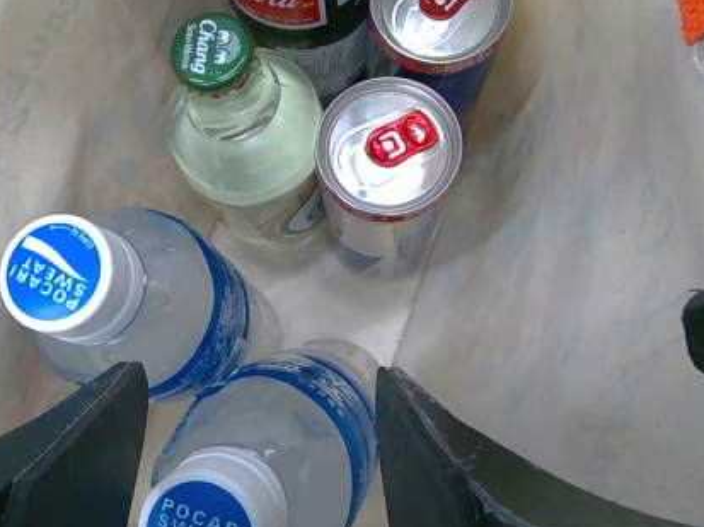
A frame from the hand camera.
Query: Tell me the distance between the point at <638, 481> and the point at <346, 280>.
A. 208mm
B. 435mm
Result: A
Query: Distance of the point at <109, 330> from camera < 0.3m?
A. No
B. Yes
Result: B
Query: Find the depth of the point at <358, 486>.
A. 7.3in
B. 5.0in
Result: A
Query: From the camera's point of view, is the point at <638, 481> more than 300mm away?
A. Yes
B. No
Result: B
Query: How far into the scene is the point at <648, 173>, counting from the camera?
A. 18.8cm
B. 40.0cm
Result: A
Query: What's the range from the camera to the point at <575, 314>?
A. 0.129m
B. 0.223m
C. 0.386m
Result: B
